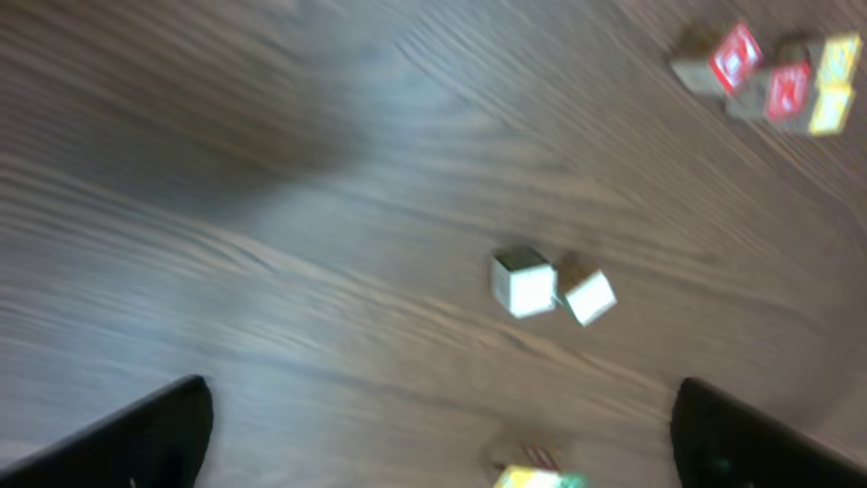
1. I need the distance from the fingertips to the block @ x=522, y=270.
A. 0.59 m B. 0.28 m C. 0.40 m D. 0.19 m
D. 0.19 m
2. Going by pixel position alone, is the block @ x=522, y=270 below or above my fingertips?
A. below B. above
B. above
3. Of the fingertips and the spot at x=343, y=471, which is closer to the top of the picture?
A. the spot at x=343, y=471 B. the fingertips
B. the fingertips
